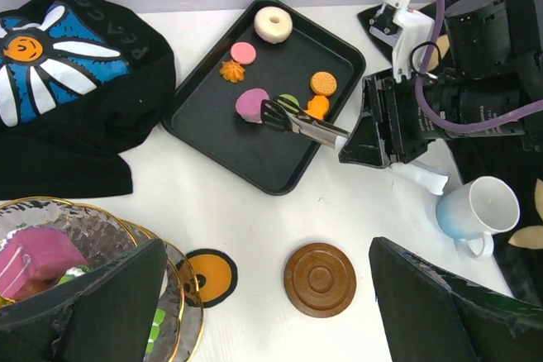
**How wide is the white mug seen at column 478, row 210 where the fingers would close on it? Answer in a sentence.**
It's about 113 mm across.

**How do the round pink pastry seen at column 247, row 107 and the blue-white flower seen at column 28, row 65 compare, which is closer to the camera? Answer in a sentence.**
The blue-white flower is in front.

